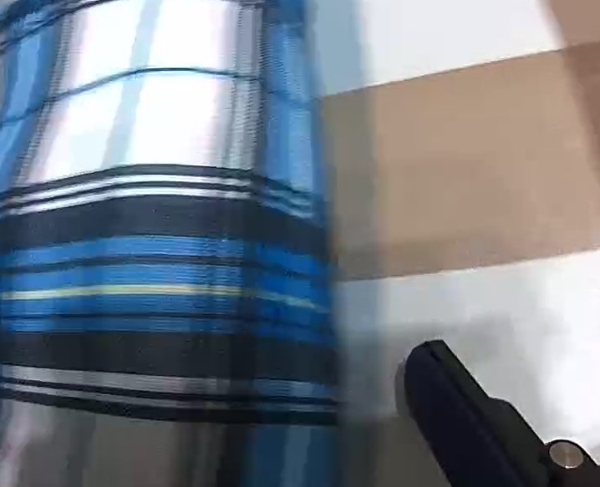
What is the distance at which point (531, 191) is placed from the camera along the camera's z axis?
12.2 cm

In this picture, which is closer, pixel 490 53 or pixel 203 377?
pixel 203 377

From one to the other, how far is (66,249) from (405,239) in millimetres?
83

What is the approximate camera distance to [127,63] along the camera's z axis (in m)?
0.120

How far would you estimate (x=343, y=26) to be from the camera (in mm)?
164

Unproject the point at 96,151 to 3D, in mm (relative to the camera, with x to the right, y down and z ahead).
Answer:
(-47, -21, 113)

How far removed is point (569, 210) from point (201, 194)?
89 mm

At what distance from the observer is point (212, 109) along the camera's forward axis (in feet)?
0.385

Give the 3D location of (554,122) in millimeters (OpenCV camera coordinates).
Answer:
(70, -30, 124)

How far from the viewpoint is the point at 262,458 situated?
9.9 centimetres

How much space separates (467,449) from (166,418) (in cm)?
5.8

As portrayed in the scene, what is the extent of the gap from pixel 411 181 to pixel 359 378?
0.053 m

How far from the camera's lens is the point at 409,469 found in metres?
0.111

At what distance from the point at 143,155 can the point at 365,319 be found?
67 mm

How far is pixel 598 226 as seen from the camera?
0.367 feet

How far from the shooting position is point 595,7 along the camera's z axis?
127 millimetres

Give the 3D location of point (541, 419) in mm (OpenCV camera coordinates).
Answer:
(56, 40, 104)

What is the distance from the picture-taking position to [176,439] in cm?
9.6

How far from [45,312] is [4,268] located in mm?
20
